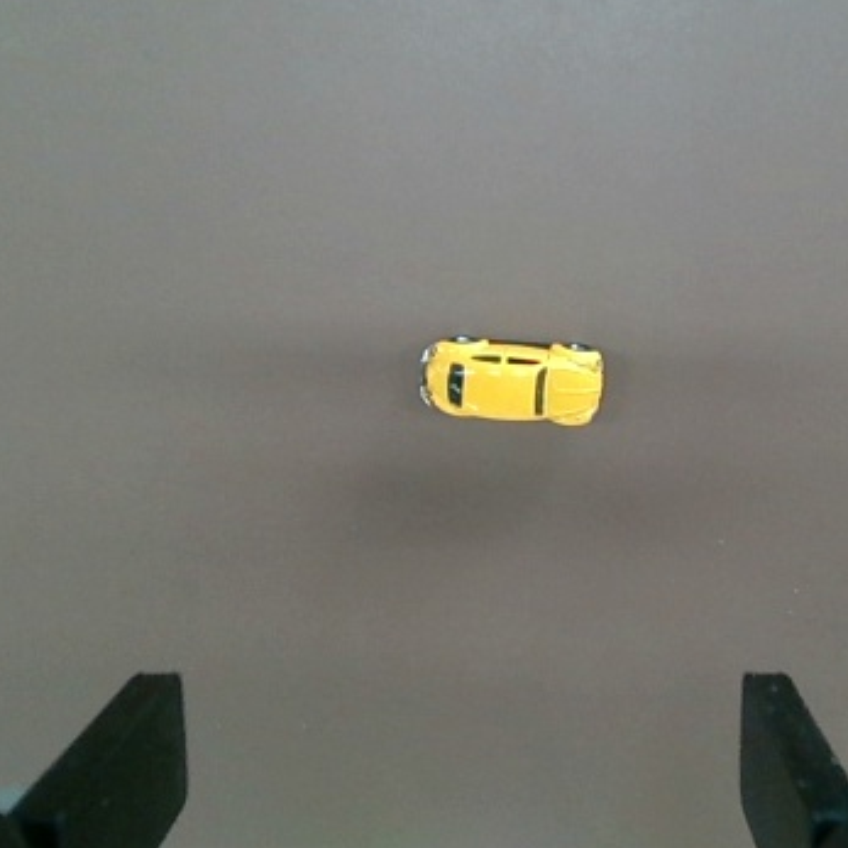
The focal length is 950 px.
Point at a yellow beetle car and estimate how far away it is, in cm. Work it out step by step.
Location: (511, 382)
Opposite edges: (420, 374), (603, 387)
Size in the image = √((603 − 420)² + (387 − 374)²) = 183 px
Actual size ≈ 11.0 cm
Depth = focal length × actual size ÷ size in the image = 950 × 11.0 ÷ 183 = 57.1 cm
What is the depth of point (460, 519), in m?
0.611
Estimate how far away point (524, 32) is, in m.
0.544
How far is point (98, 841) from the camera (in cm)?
12.7
